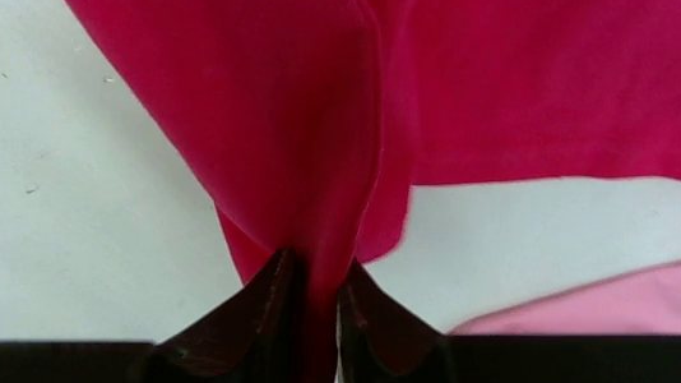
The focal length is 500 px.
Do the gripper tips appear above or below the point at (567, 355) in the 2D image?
above
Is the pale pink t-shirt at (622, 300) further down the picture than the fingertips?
yes
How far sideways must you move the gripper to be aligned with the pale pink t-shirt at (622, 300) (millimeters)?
174 millimeters to the right
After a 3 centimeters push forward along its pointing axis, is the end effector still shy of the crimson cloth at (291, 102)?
yes
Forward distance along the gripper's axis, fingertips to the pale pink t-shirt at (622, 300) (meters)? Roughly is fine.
0.06 meters
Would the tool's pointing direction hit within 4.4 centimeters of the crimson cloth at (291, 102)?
yes
